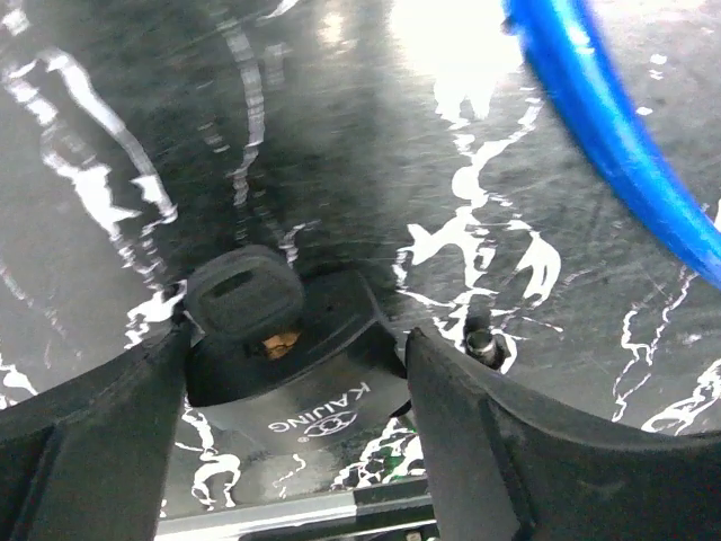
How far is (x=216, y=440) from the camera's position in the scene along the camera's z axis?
7.43 inches

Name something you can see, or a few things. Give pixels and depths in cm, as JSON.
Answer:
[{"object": "tiny metal stub", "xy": [484, 345], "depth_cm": 16.9}, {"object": "blue hose", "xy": [613, 145], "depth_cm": 12.3}, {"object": "rounded black cap", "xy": [243, 292], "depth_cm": 12.3}]

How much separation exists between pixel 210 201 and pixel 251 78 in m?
0.032

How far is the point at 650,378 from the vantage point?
0.219m

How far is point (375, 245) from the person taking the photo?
136 millimetres

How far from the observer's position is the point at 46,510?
6.0cm

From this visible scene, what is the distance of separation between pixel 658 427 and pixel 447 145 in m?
0.214

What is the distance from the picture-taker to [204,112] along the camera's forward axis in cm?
10.1

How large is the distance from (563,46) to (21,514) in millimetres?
123

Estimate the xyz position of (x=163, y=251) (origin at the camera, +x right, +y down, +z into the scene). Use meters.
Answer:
(-0.051, -0.005, 0.122)

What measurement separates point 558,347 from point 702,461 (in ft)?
0.498

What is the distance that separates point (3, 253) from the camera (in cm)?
11.2

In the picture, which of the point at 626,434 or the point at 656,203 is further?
the point at 656,203

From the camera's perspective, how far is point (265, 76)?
9.9cm

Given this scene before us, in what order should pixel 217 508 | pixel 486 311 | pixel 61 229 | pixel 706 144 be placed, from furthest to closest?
pixel 217 508 > pixel 486 311 > pixel 706 144 > pixel 61 229

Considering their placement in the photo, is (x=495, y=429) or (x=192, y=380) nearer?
(x=495, y=429)

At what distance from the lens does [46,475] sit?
0.197 feet

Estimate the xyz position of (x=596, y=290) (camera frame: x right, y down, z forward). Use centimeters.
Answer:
(7.7, 0.7, 17.0)
